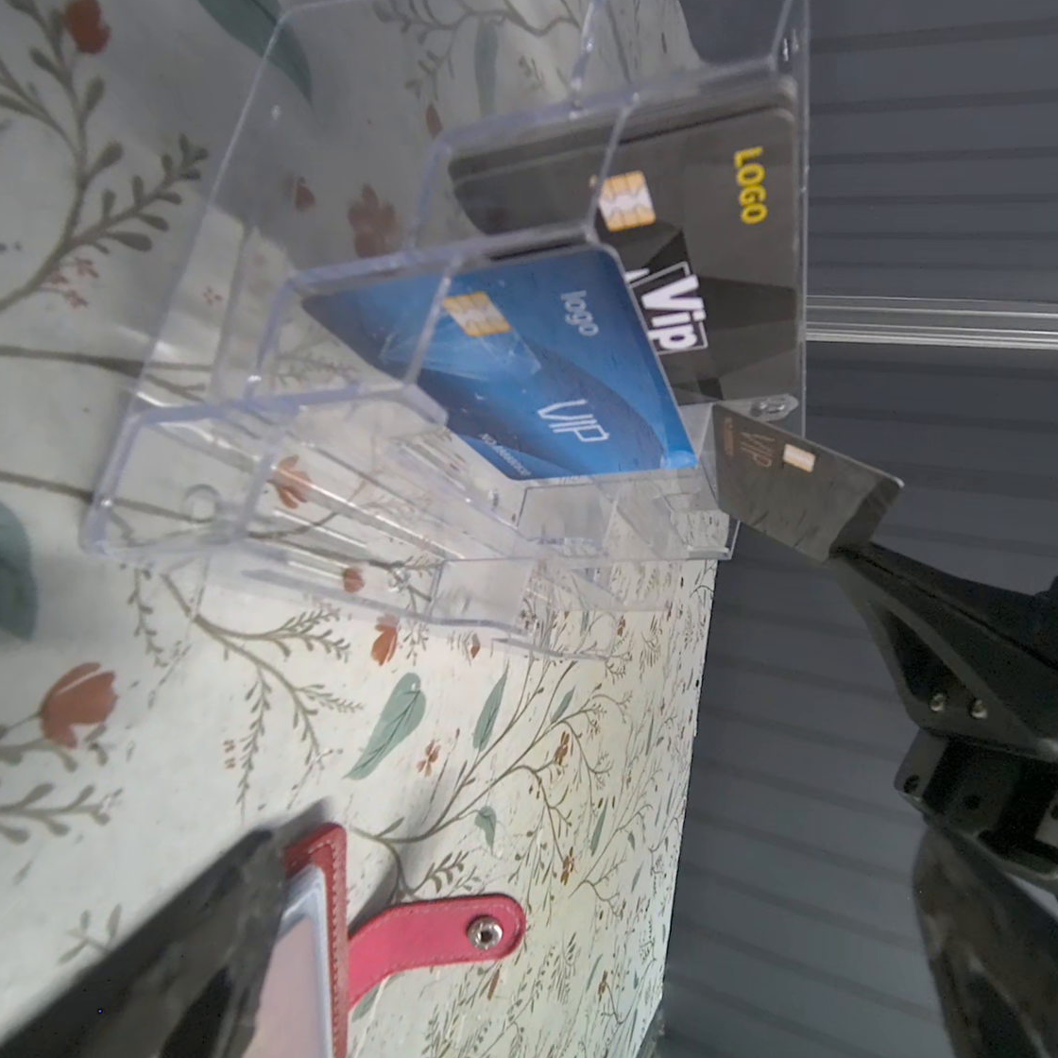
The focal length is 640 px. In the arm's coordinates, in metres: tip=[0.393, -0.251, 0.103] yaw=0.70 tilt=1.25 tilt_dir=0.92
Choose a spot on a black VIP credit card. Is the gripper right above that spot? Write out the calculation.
Black VIP credit card: at (799, 493)
Where the gripper would land: (182, 743)
Offset right in the image ≈ 0.136 m
Offset up in the image ≈ 0.022 m
Image right, in the arm's axes = (cos(yaw), sin(yaw)) = (cos(0.70), sin(0.70)) = (0.765, 0.644)
Image up, in the arm's axes = (-sin(yaw), cos(yaw)) = (-0.644, 0.765)
Move = offset right × image right + offset up × image up = 0.136 × (0.765, 0.644) + 0.022 × (-0.644, 0.765) = (0.090, 0.104) m
Goal = tip + move = (0.393, -0.251) + (0.090, 0.104) = (0.483, -0.147) m
Distance to move = √(0.090² + 0.104²) = 0.138 m
Lined up (within 0.02 m)? 0.138 ≥ 0.02, so no
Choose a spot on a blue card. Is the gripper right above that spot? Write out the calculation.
Blue card: at (541, 371)
Where the gripper would land: (182, 743)
Offset right in the image ≈ 0.039 m
Offset up in the image ≈ 0.064 m
Image right, in the arm's axes = (cos(yaw), sin(yaw)) = (cos(0.70), sin(0.70)) = (0.765, 0.644)
Image up, in the arm's axes = (-sin(yaw), cos(yaw)) = (-0.644, 0.765)
Move = offset right × image right + offset up × image up = 0.039 × (0.765, 0.644) + 0.064 × (-0.644, 0.765) = (-0.011, 0.074) m
Goal = tip + move = (0.393, -0.251) + (-0.011, 0.074) = (0.382, -0.177) m
Distance to move = √((-0.011)² + 0.074²) = 0.075 m
Lined up (within 0.02 m)? 0.075 ≥ 0.02, so no
